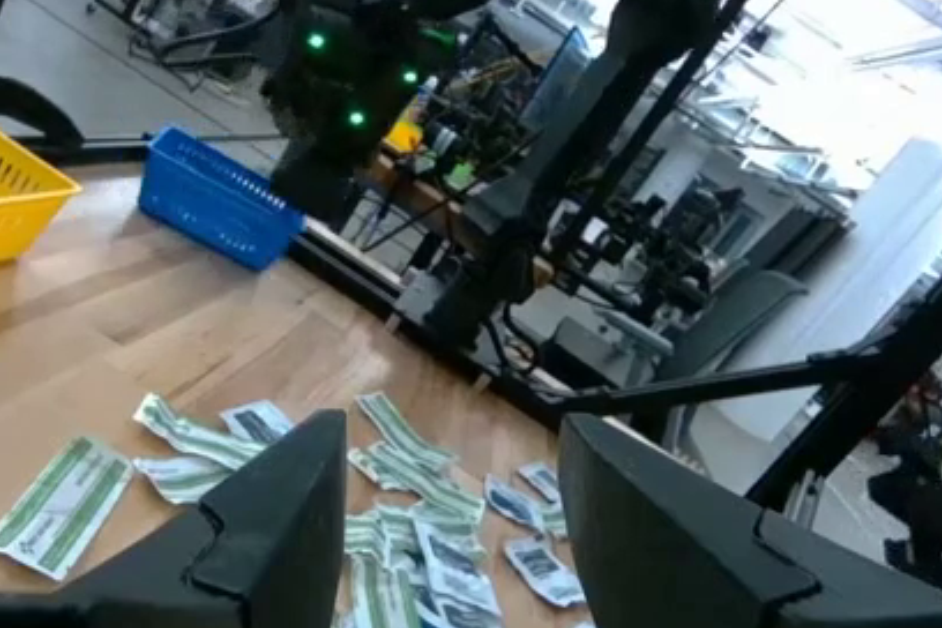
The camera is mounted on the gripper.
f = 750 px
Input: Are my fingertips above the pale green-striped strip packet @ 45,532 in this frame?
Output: Yes.
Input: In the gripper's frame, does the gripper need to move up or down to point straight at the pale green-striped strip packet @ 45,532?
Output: To aim directly at the pale green-striped strip packet @ 45,532, the end effector must shift, in its own frame, down.
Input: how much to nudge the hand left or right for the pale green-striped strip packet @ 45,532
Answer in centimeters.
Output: The arm's lateral step to align the jaws with the pale green-striped strip packet @ 45,532 is 14.9 cm to the left.
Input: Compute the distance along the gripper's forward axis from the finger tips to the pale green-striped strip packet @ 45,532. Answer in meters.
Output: Ignoring sideways offset, the pale green-striped strip packet @ 45,532 is ahead of the fingertips along the approach axis by 0.158 m.
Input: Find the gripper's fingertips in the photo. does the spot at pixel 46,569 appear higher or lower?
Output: In the photo, the spot at pixel 46,569 appears lower than the gripper's fingertips.
